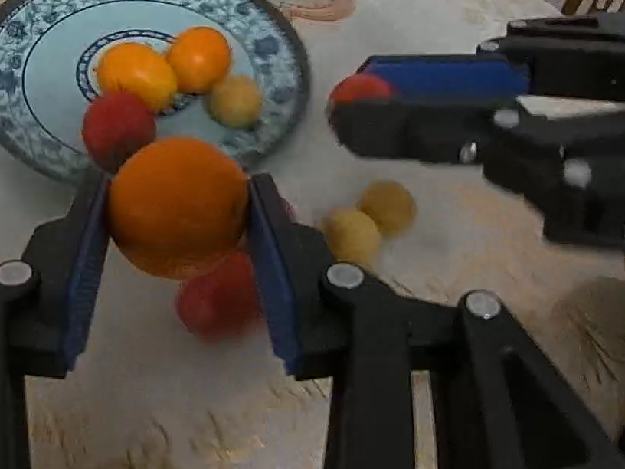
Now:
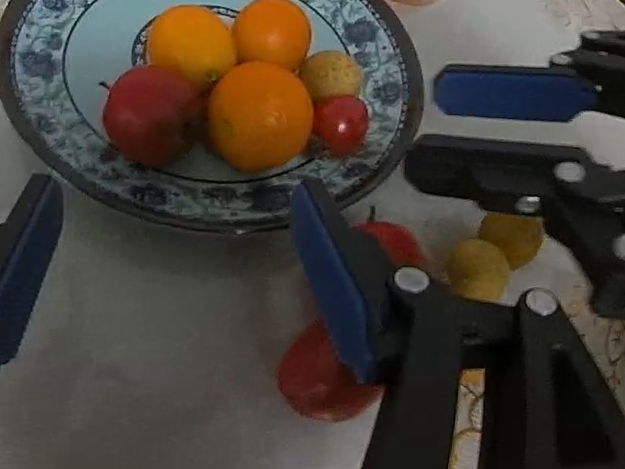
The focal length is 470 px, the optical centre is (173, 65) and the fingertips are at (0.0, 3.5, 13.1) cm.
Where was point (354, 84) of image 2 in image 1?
[258, 90]
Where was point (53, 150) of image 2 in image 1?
[15, 143]
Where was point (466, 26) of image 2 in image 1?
[377, 36]
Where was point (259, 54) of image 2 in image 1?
[186, 69]
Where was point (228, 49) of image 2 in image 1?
[160, 66]
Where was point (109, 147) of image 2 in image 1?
[55, 140]
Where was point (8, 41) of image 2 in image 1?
out of view
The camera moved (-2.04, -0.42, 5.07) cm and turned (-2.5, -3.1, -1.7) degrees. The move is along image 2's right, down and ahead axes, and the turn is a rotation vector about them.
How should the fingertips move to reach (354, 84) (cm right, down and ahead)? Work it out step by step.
In image 1: (258, 90)
Lens distortion: too large to triangulate
Depth ≈ 16.4 cm
Right of the camera ≈ 6.6 cm
Down from the camera ≈ 0.7 cm
Offset = (right, down, depth) − fingertips = (6.6, 0.7, 16.4) − (0.0, 3.5, 13.1) = (6.6, -2.8, 3.3) cm
If I closed now, would that point be between the fingertips? no
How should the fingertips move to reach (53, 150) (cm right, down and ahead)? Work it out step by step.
In image 1: (15, 143)
Lens distortion: small
Corrected for the turn = (15, 143) rotated by (2.5, 3.1, 1.7) degrees = (42, 117)
Disparity in y = 117 − 150 = -33 px
Pixels from centre = 117 − 65 = 52 px
Depth = (focal length × move down − pixels from centre × move ahead) / disparity = (470 × (-0.42) − 52 × 5.07) / (-33) = (-197.4 − 263.64) / (-33) = -461.04 / (-33) = 14.0 cm
Right of the camera = (x − centre x) × depth / focal length = (53 − 173) × 14.0 / 470 = -3.6 cm
Down from the camera = (y − centre y) × depth / focal length = (150 − 65) × 14.0 / 470 = 2.5 cm
Offset = (right, down, depth) − fingertips = (-3.6, 2.5, 14.0) − (0.0, 3.5, 13.1) = (-3.6, -1.0, 0.9) cm
If I closed now, would that point be between the fingertips? maybe
